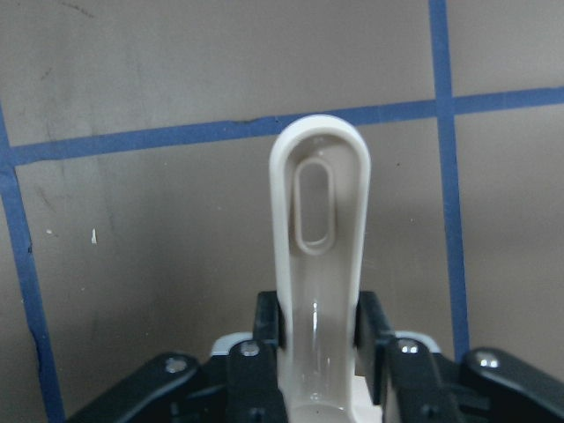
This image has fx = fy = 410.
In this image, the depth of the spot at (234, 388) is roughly 9 cm.
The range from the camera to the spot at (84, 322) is 23 cm.
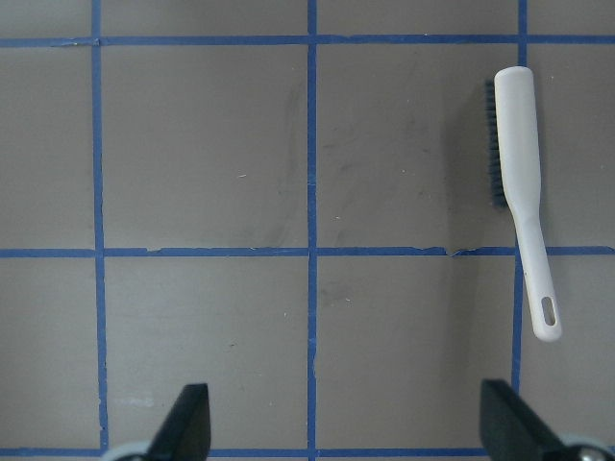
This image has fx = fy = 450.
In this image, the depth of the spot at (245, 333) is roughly 52 cm.
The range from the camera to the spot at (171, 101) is 50 cm.
